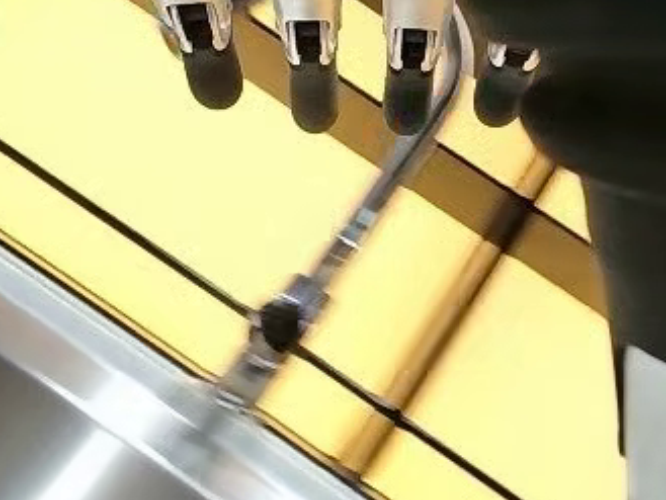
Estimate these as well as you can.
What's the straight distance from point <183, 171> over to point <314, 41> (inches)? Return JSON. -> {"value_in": 18.4}
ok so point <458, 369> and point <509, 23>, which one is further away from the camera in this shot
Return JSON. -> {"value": "point <458, 369>"}
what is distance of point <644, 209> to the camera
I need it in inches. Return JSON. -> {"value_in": 2.6}
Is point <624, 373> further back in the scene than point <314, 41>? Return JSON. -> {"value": false}
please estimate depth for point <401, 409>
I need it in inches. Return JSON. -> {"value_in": 23.6}
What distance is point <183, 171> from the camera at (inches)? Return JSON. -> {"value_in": 24.8}
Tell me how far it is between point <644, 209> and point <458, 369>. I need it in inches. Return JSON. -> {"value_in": 22.2}
